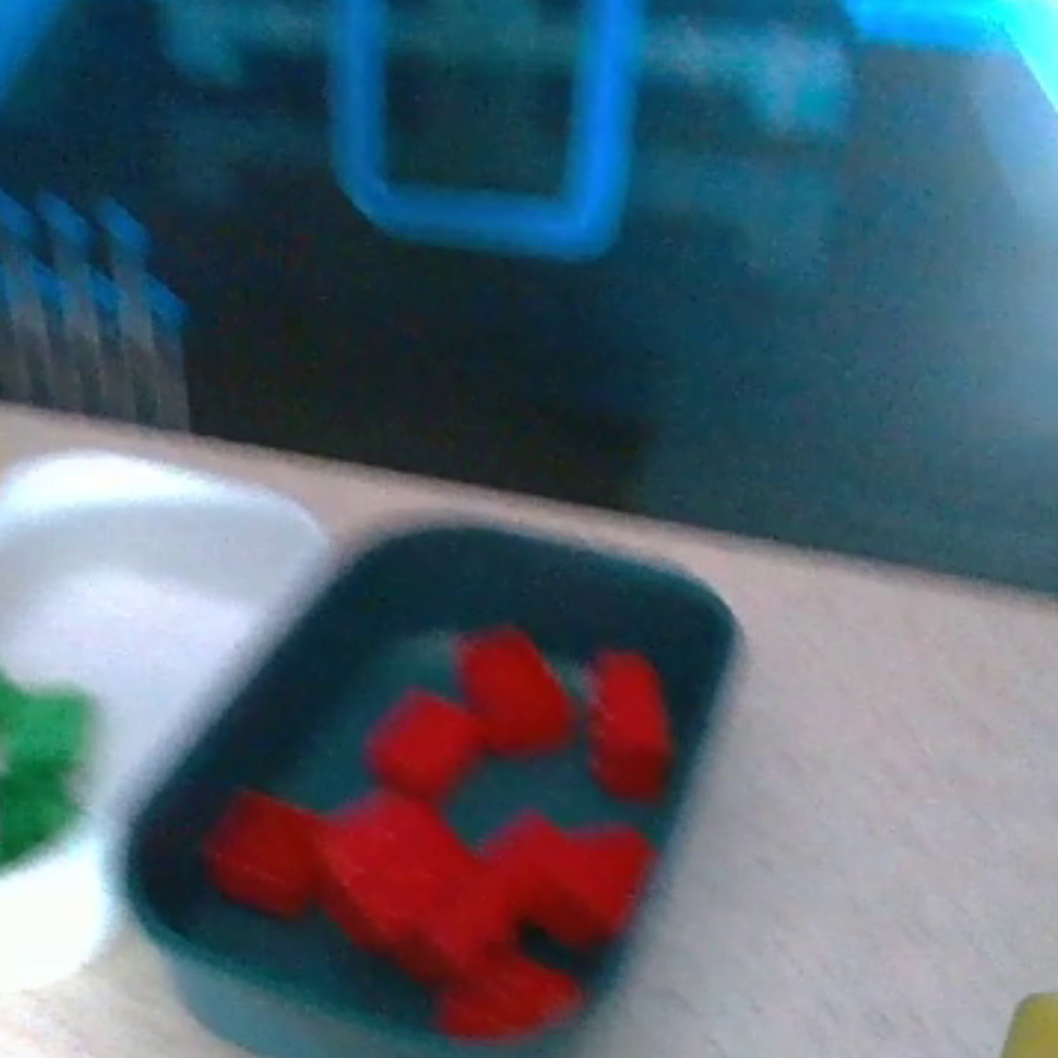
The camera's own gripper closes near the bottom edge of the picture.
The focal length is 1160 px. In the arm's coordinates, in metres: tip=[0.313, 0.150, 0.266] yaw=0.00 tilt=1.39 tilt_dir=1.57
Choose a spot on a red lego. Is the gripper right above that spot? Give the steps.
Red lego: at (508, 680)
Going straight down, the gripper lands: below the picture
Gap right in the picture ≈ 0.040 m
Gap up in the picture ≈ 0.315 m
Picture right, in the arm's axes = (cos(yaw), sin(yaw)) = (cos(0.00), sin(0.00)) = (1.000, 0.000)
Picture up, in the arm's axes = (-sin(yaw), cos(yaw)) = (0.000, 1.000)
Move = gap right * picture right + gap up * picture up = 0.040 * (1.000, 0.000) + 0.315 * (0.000, 1.000) = (0.040, 0.315) m
Target = tip + move = (0.313, 0.150) + (0.040, 0.315) = (0.353, 0.465) m
Length of the move = sqrt(0.040^2 + 0.315^2) = 0.318 m
Lined up (within 0.02 m)? 0.318 >= 0.02, so no
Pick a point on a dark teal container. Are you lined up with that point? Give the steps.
Dark teal container: at (285, 991)
Going straight down, the gripper lands: below the picture
Gap right in the picture ≈ -0.035 m
Gap up in the picture ≈ 0.140 m
Picture right, in the arm's axes = (cos(yaw), sin(yaw)) = (cos(0.00), sin(0.00)) = (1.000, 0.000)
Picture up, in the arm's axes = (-sin(yaw), cos(yaw)) = (0.000, 1.000)
Move = gap right * picture right + gap up * picture up = -0.035 * (1.000, 0.000) + 0.140 * (0.000, 1.000) = (-0.035, 0.140) m
Target = tip + move = (0.313, 0.150) + (-0.035, 0.140) = (0.278, 0.290) m
Length of the move = sqrt((-0.035)^2 + 0.140^2) = 0.144 m
Lined up (within 0.02 m)? 0.144 >= 0.02, so no
